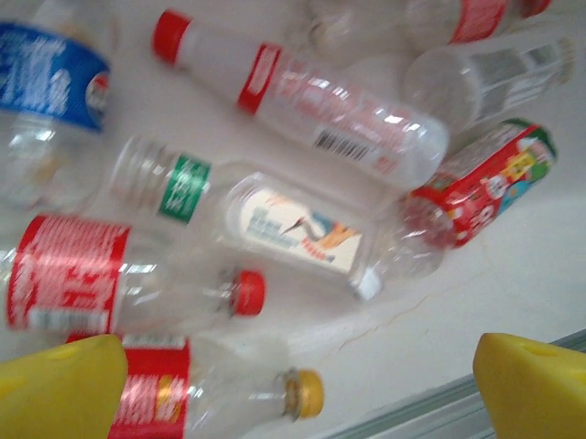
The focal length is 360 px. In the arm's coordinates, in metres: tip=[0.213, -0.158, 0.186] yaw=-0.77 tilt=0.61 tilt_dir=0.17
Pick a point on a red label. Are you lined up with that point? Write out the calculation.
Red label: pixel (68, 260)
Where the gripper would land if lowered vertically: (215, 283)
Offset right in the picture: about -0.073 m
Offset up in the picture: about 0.020 m
Picture right, in the arm's axes = (cos(yaw), sin(yaw)) = (cos(-0.77), sin(-0.77)) = (0.718, -0.696)
Picture up, in the arm's axes = (-sin(yaw), cos(yaw)) = (0.696, 0.718)
Move = offset right * picture right + offset up * picture up = -0.073 * (0.718, -0.696) + 0.020 * (0.696, 0.718) = (-0.038, 0.065) m
Target = tip + move = (0.213, -0.158) + (-0.038, 0.065) = (0.175, -0.093) m
Length of the move = sqrt((-0.038)^2 + 0.065^2) = 0.075 m
Lined up (within 0.02 m)? 0.075 >= 0.02, so no
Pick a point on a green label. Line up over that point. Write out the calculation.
Green label: pixel (188, 182)
Where the gripper would land if lowered vertically: (215, 283)
Offset right in the picture: about -0.016 m
Offset up in the picture: about 0.060 m
Picture right, in the arm's axes = (cos(yaw), sin(yaw)) = (cos(-0.77), sin(-0.77)) = (0.718, -0.696)
Picture up, in the arm's axes = (-sin(yaw), cos(yaw)) = (0.696, 0.718)
Move = offset right * picture right + offset up * picture up = -0.016 * (0.718, -0.696) + 0.060 * (0.696, 0.718) = (0.030, 0.054) m
Target = tip + move = (0.213, -0.158) + (0.030, 0.054) = (0.243, -0.104) m
Length of the move = sqrt(0.030^2 + 0.054^2) = 0.062 m
Lined up already (within 0.02 m)? 0.062 >= 0.02, so no
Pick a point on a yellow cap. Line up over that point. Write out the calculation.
Yellow cap: pixel (312, 395)
Where the gripper would land if lowered vertically: (215, 283)
Offset right in the picture: about 0.060 m
Offset up in the picture: about -0.075 m
Picture right, in the arm's axes = (cos(yaw), sin(yaw)) = (cos(-0.77), sin(-0.77)) = (0.718, -0.696)
Picture up, in the arm's axes = (-sin(yaw), cos(yaw)) = (0.696, 0.718)
Move = offset right * picture right + offset up * picture up = 0.060 * (0.718, -0.696) + (-0.075) * (0.696, 0.718) = (-0.009, -0.096) m
Target = tip + move = (0.213, -0.158) + (-0.009, -0.096) = (0.204, -0.254) m
Length of the move = sqrt((-0.009)^2 + (-0.096)^2) = 0.096 m
Lined up already (within 0.02 m)? 0.096 >= 0.02, so no
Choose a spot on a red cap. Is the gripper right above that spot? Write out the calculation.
Red cap: pixel (171, 26)
Where the gripper would land if lowered vertically: (215, 283)
Offset right in the picture: about -0.024 m
Offset up in the picture: about 0.156 m
Picture right, in the arm's axes = (cos(yaw), sin(yaw)) = (cos(-0.77), sin(-0.77)) = (0.718, -0.696)
Picture up, in the arm's axes = (-sin(yaw), cos(yaw)) = (0.696, 0.718)
Move = offset right * picture right + offset up * picture up = -0.024 * (0.718, -0.696) + 0.156 * (0.696, 0.718) = (0.091, 0.129) m
Target = tip + move = (0.213, -0.158) + (0.091, 0.129) = (0.304, -0.029) m
Length of the move = sqrt(0.091^2 + 0.129^2) = 0.158 m
Lined up (within 0.02 m)? 0.158 >= 0.02, so no
